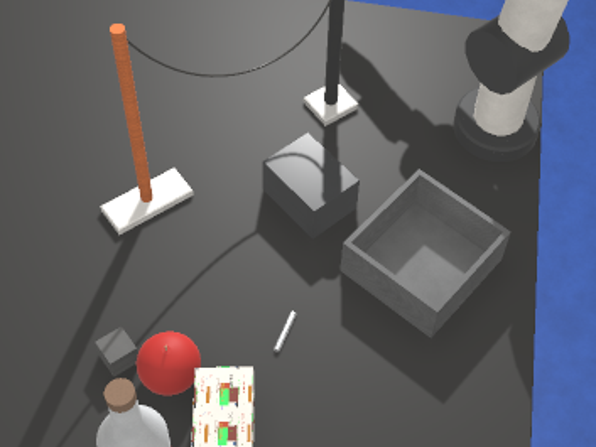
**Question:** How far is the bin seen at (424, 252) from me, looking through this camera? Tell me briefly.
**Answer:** 1.53 m.

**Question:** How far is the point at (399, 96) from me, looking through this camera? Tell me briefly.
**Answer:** 1.70 m.

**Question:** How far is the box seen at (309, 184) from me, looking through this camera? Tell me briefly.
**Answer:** 1.51 m.

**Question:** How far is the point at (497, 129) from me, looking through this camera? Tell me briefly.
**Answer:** 1.60 m.

